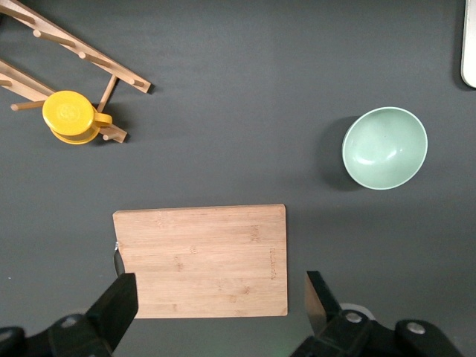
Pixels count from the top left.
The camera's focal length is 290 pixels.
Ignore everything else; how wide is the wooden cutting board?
For the wooden cutting board, the width is 32.4 centimeters.
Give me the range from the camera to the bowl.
The picture puts the bowl at a depth of 50.3 centimeters.
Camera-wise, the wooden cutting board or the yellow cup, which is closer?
Comparing the wooden cutting board with the yellow cup, the nearer to the camera is the yellow cup.
